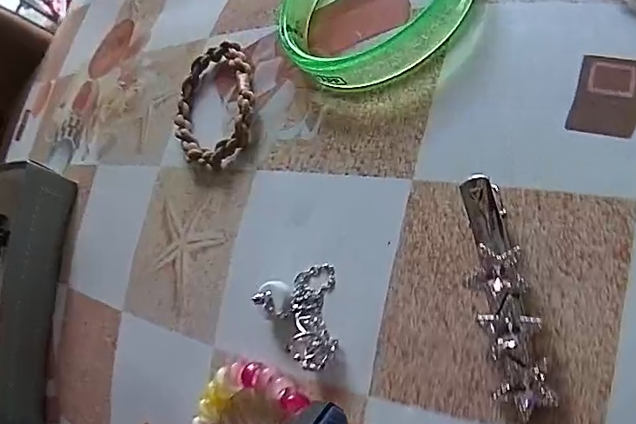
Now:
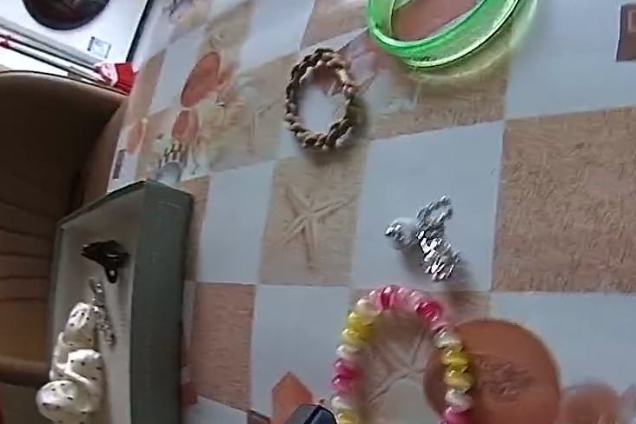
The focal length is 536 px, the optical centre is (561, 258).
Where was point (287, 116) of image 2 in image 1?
[177, 118]
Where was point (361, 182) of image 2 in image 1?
[240, 220]
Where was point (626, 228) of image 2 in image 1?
[541, 353]
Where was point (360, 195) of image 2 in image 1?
[237, 235]
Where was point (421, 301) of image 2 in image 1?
[287, 391]
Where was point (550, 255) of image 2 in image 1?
[444, 366]
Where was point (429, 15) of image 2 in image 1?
[352, 24]
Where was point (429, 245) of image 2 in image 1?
[303, 321]
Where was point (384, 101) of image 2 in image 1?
[281, 122]
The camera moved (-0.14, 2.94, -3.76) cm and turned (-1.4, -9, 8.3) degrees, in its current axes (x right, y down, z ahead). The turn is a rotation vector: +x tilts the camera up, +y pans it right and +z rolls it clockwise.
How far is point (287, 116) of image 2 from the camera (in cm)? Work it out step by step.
Same point in image 1: (177, 118)
Lens distortion: too large to triangulate
Depth by eye ~ 23.7 cm
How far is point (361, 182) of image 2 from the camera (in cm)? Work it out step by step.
Same point in image 1: (240, 220)
Lens distortion: too large to triangulate
Depth by eye ~ 21.6 cm
